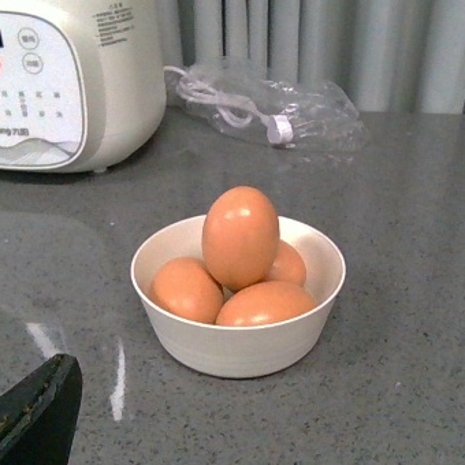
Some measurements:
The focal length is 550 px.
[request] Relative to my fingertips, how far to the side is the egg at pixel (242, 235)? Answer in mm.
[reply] 11mm to the left
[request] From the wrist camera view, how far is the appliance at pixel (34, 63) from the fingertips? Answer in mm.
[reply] about 419mm
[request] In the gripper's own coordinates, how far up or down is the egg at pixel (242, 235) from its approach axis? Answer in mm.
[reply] 67mm down
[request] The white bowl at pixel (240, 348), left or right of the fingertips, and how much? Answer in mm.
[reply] 12mm to the left
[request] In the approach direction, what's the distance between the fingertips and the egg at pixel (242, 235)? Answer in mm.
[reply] about 173mm
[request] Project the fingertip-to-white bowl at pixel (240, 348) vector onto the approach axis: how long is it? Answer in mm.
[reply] about 131mm
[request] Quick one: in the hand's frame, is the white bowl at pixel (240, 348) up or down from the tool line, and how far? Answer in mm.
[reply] 107mm down
